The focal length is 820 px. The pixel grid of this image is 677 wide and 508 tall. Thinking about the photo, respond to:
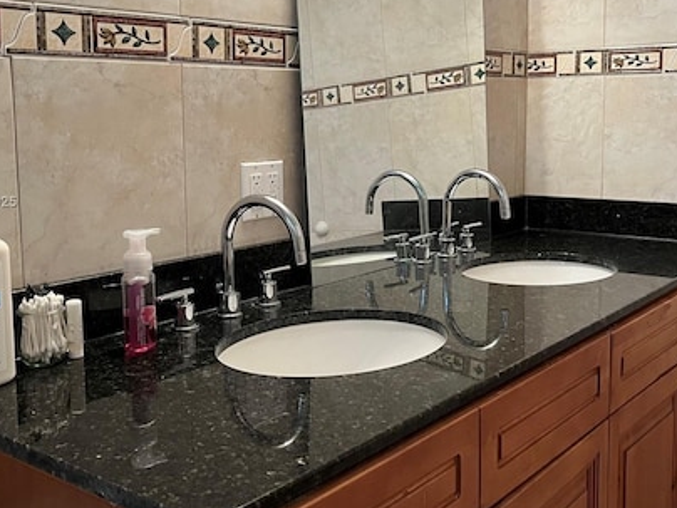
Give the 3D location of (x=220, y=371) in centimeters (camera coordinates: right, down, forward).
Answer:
(-17, 17, 121)

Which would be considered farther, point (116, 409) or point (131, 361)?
point (131, 361)

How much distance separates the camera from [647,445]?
175 centimetres

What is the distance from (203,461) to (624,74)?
1.87 metres

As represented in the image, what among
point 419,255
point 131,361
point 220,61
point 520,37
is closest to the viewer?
point 131,361

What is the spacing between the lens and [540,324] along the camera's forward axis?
1.44m

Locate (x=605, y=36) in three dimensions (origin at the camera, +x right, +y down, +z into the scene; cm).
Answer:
(78, -63, 234)

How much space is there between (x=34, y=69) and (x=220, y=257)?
480 mm

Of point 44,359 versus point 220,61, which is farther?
point 220,61

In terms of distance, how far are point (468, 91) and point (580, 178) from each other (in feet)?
1.59

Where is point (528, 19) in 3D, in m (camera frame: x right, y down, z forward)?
(0.58, -0.72, 2.48)

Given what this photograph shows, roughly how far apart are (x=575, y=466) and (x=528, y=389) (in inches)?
10.7

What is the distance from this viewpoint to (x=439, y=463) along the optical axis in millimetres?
1076

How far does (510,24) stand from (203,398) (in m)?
1.71

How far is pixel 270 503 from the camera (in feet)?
2.69

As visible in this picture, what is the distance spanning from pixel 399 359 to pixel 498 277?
713mm

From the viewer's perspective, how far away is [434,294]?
168 cm

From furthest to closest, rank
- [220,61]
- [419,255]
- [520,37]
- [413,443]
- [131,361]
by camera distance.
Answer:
[520,37] > [419,255] > [220,61] > [131,361] > [413,443]

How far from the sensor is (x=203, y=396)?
3.61ft

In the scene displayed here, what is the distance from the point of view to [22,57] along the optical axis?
121cm

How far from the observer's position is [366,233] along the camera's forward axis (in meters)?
1.88

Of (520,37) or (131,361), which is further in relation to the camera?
(520,37)

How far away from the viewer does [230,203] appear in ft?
5.16
